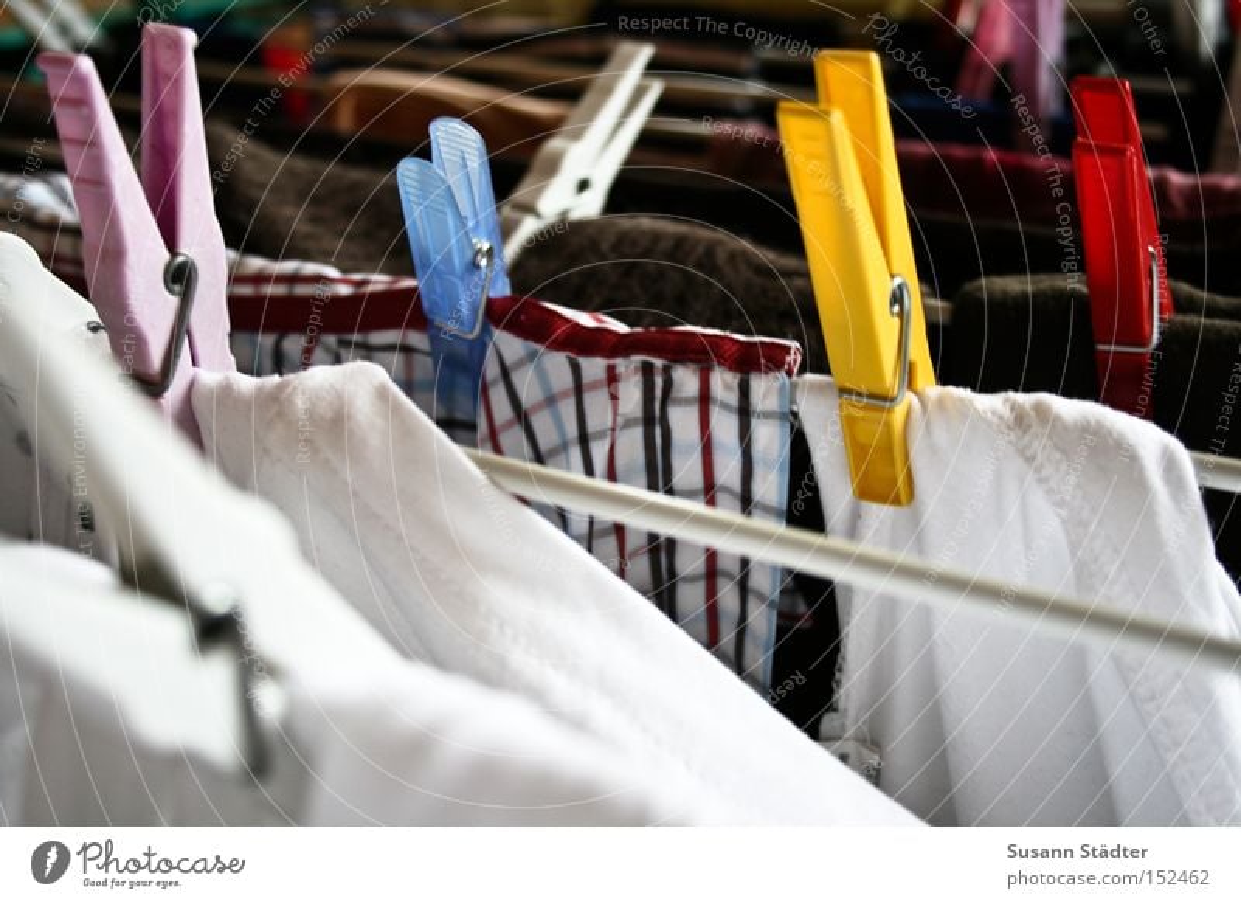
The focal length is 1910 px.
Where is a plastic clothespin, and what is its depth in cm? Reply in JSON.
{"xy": [861, 262], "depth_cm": 29.3}
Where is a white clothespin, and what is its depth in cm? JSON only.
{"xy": [584, 149], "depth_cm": 44.1}
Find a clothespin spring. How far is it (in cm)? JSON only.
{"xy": [180, 326], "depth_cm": 30.5}
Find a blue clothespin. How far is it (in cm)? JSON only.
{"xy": [453, 256], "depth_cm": 33.6}
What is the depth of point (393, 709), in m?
0.268
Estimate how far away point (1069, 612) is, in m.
0.285
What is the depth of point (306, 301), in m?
0.365
